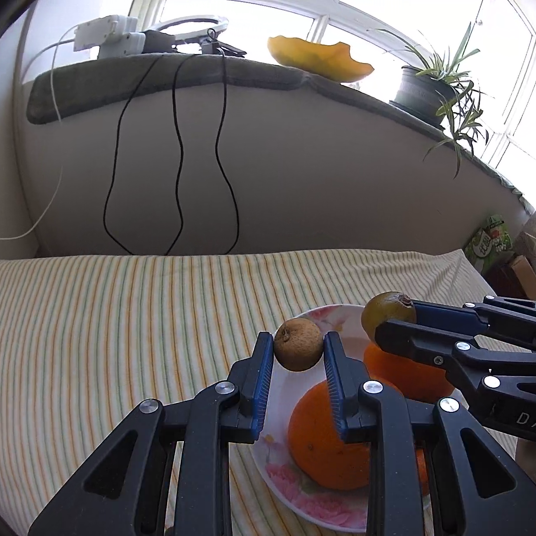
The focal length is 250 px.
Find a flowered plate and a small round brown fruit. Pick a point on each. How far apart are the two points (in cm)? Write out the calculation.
Flowered plate: pixel (281, 483), depth ≈ 10.4 cm
Small round brown fruit: pixel (297, 341), depth ≈ 11.2 cm
Difference in the image plane ≈ 8.4 cm
Depth difference = 11.2 - 10.4 = 0.8 cm
Distance = √(difference in the image plane² + depth difference²) = √(8.4² + 0.8²) = 8.4 cm
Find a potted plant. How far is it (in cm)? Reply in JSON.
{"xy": [437, 92], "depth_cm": 32.4}
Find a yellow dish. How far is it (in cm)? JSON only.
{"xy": [332, 62], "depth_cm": 27.0}
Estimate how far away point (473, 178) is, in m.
0.521
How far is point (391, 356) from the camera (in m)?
0.154
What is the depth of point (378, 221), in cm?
53.7
